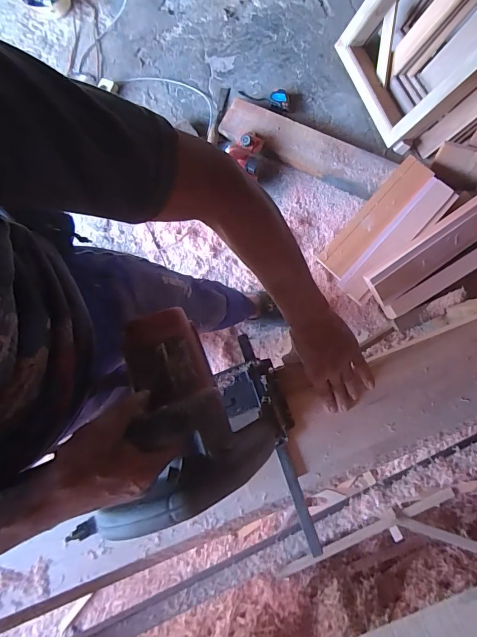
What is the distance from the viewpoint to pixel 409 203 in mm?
1101

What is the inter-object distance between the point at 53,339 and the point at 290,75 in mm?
1391

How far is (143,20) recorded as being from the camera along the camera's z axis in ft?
4.388

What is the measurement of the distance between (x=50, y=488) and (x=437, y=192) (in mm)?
1225

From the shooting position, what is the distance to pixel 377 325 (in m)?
1.234

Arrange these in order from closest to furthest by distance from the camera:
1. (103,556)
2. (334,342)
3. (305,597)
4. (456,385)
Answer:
(334,342)
(456,385)
(103,556)
(305,597)

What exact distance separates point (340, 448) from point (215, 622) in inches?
28.51

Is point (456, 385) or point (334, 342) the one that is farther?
point (456, 385)

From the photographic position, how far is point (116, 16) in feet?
4.366

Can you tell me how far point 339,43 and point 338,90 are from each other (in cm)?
18.1

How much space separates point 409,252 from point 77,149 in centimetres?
110.2

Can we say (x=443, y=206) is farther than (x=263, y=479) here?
Yes

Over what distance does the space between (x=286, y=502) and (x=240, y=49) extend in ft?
4.992

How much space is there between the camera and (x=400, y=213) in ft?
3.662

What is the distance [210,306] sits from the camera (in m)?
0.837

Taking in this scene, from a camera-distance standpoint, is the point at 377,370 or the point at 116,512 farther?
the point at 377,370

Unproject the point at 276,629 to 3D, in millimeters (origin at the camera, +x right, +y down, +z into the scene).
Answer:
(112, 704, 1001)

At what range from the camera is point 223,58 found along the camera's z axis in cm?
131.3

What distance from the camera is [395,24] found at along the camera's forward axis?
1.131 meters

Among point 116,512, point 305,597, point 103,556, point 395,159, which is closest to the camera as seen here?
point 116,512

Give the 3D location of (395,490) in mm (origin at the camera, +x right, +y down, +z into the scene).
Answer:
(287, 289, 670)

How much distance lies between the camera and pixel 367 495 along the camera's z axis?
68.0cm

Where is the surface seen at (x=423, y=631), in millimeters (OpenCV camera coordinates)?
(313, 492, 655)
